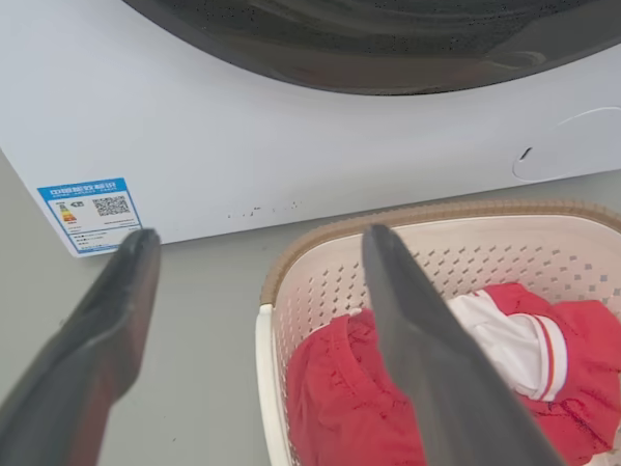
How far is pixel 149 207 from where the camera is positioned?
0.446 meters

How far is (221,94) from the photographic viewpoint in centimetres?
35.1

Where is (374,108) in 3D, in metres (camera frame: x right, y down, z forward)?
(0.050, -0.098, 0.401)

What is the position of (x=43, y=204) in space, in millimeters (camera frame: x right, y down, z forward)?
(-225, -23, 411)

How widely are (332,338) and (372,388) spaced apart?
5.4 centimetres

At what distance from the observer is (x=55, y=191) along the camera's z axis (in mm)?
400

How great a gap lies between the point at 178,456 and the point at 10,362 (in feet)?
0.619

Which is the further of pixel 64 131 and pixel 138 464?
pixel 138 464

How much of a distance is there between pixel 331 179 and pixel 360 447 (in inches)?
8.93

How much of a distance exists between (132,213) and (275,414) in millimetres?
245

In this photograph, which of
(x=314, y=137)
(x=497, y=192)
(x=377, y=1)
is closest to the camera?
(x=377, y=1)

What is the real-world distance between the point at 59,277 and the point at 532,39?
1.567 ft

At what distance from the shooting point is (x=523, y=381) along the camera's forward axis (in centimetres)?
40.2

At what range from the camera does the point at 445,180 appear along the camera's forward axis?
0.524 metres

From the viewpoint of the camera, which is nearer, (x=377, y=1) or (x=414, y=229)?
(x=377, y=1)

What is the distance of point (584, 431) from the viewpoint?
41.1 centimetres

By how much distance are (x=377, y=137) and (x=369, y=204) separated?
10.9 cm

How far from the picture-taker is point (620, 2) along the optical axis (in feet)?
1.042

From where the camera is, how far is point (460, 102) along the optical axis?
0.420 metres

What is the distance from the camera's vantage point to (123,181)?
40.7 centimetres

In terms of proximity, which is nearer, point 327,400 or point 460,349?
point 460,349

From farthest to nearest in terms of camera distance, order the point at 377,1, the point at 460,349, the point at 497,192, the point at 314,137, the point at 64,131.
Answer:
the point at 497,192, the point at 314,137, the point at 64,131, the point at 377,1, the point at 460,349

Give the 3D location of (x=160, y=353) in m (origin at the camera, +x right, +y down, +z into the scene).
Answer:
(-0.143, 0.114, 0.478)
